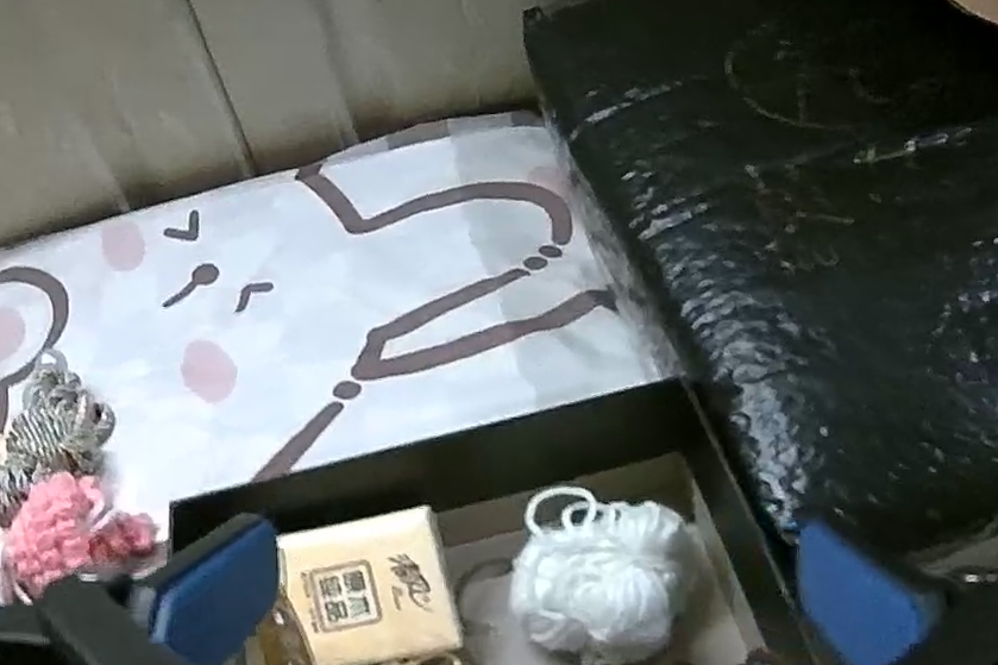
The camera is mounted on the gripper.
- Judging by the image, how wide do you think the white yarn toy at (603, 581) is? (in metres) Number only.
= 0.062
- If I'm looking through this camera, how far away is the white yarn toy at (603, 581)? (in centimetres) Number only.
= 28.5
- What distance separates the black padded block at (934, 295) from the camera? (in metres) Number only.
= 0.315
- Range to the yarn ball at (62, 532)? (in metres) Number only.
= 0.329
